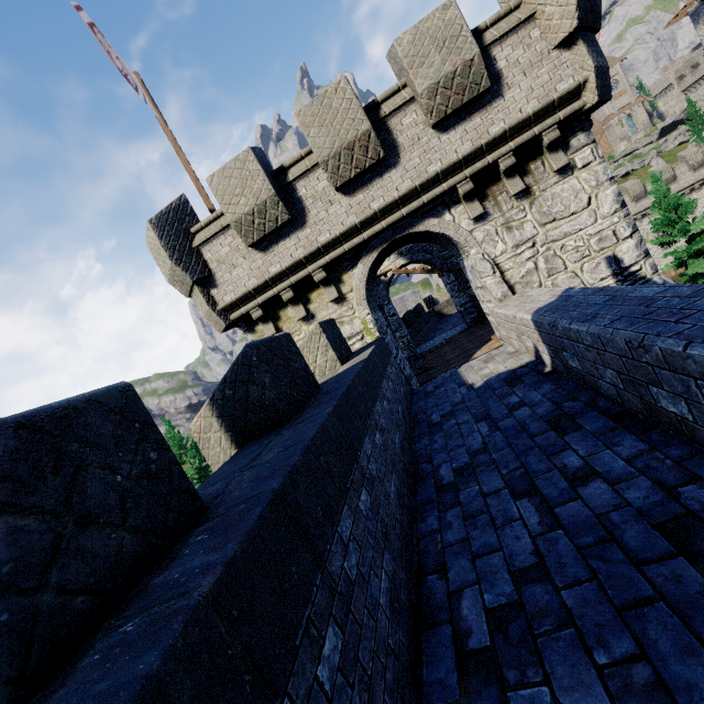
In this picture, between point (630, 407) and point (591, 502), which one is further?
point (630, 407)

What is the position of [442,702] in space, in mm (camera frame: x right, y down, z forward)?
(561, 2166, 2176)

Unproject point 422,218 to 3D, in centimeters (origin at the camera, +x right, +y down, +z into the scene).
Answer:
(174, -327, 861)

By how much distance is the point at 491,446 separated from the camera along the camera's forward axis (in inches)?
185

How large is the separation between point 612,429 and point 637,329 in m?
1.23

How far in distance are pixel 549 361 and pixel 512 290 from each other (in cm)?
322

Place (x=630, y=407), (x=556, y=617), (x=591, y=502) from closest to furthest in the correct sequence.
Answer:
(x=556, y=617) → (x=591, y=502) → (x=630, y=407)

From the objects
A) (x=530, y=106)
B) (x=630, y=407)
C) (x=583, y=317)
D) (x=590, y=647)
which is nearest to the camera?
(x=590, y=647)

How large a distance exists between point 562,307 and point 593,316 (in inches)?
44.6

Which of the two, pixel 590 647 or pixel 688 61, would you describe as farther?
pixel 688 61

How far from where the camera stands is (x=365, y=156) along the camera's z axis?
7875 mm

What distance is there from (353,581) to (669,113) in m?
113

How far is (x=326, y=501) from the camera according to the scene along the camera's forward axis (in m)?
2.44

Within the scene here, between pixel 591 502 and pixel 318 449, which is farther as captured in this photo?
pixel 591 502

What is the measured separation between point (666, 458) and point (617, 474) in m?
0.40

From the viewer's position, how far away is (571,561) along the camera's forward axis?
2.58m

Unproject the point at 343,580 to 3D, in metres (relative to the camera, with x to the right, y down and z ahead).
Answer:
(-0.05, 1.41, 2.17)

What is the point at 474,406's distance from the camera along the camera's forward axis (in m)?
6.21

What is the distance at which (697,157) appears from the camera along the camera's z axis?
1460 inches

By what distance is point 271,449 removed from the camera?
3039 mm

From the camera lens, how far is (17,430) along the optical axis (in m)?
1.58

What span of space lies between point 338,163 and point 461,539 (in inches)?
303

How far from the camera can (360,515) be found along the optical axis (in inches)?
111
